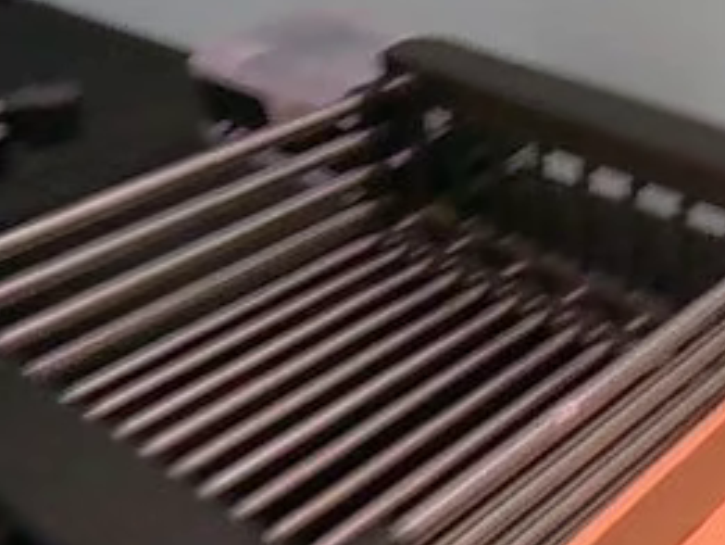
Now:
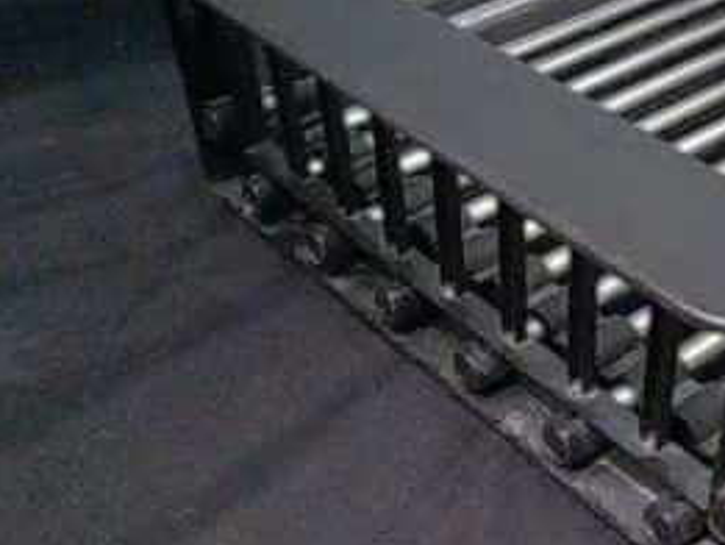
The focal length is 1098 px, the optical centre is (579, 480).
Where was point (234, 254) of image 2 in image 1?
out of view
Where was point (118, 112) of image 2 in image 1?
out of view
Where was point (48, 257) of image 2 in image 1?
out of view
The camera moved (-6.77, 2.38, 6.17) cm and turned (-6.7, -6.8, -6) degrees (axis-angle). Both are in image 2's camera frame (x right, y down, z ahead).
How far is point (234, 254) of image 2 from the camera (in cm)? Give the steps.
Same point in image 1: out of view, so can't triangulate
Estimated depth ≈ 30.9 cm
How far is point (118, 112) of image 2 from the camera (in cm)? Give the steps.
Same point in image 1: out of view, so can't triangulate
Estimated depth ≈ 36.1 cm
